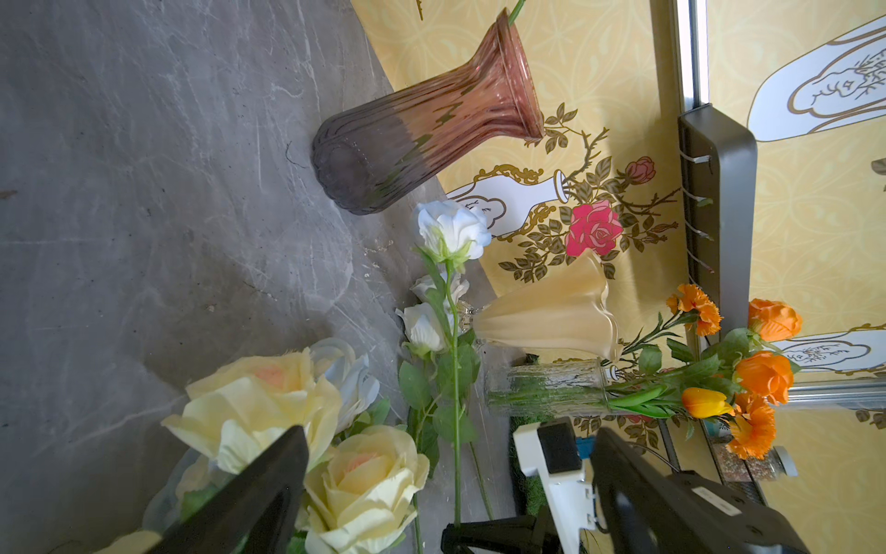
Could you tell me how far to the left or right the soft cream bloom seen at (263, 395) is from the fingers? Should be 8.8 cm left.
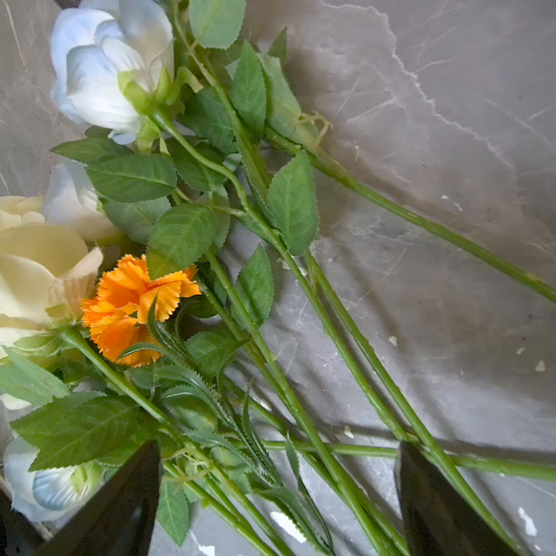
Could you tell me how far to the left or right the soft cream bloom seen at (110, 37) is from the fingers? Should be 9.0 cm left.
